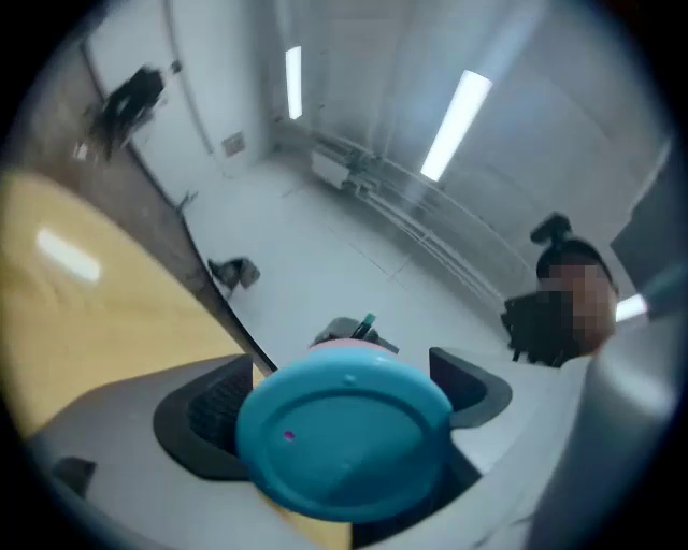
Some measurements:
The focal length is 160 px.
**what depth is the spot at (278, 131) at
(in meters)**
Depth: 4.08 metres.

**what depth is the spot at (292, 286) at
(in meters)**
Depth: 2.92 metres.

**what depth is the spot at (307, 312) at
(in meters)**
Depth: 2.75 metres.

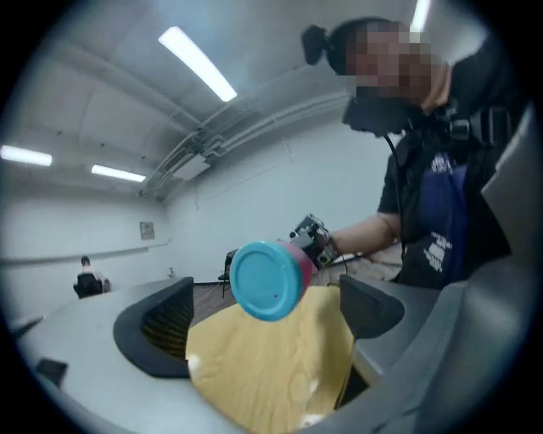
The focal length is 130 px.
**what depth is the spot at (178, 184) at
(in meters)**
Depth: 4.47 metres.

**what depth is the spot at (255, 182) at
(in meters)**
Depth: 3.24 metres.

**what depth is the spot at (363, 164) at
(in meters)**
Depth: 2.33 metres.

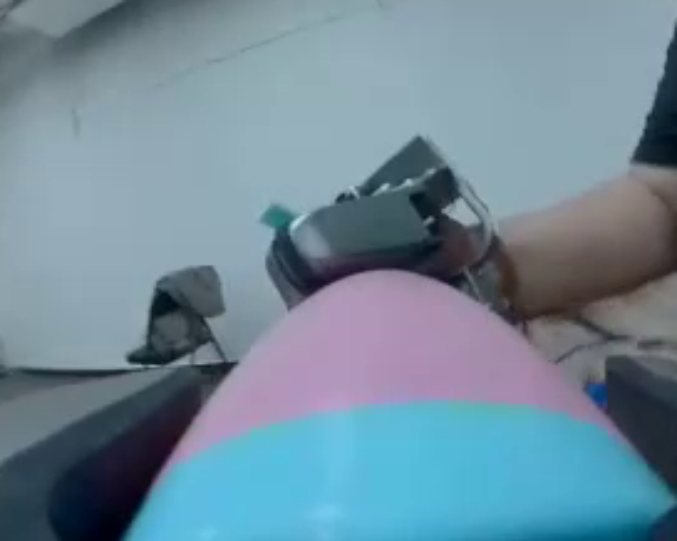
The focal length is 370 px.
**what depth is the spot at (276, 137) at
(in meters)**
Depth: 2.89 metres.

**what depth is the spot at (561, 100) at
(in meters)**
Depth: 2.23 metres.

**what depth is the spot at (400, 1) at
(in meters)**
Depth: 2.40 metres.

